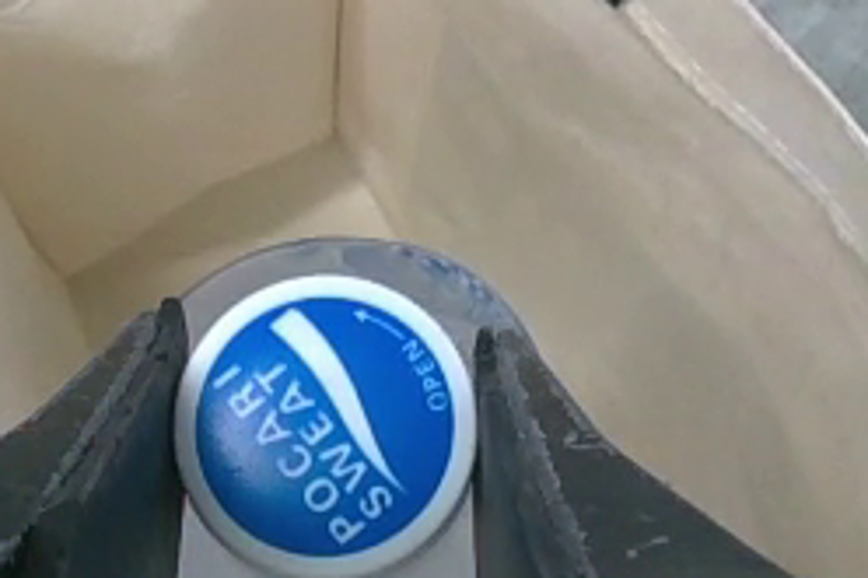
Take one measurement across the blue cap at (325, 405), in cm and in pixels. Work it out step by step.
Physical size ≈ 2.9 cm
Edge pixels: (325, 274), (325, 576)
Size in the image = 576 - 274 = 302 px
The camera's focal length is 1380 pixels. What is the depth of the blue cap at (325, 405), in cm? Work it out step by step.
Depth = focal length * physical size / size in the image = 1380 * 2.9 / 302 = 13.3 cm
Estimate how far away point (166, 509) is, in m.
0.124
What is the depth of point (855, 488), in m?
0.310
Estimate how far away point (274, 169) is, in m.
0.514
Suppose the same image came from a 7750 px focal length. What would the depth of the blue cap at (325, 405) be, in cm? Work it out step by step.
Depth = focal length * physical size / size in the image = 7750 * 2.9 / 302 = 74.4 cm
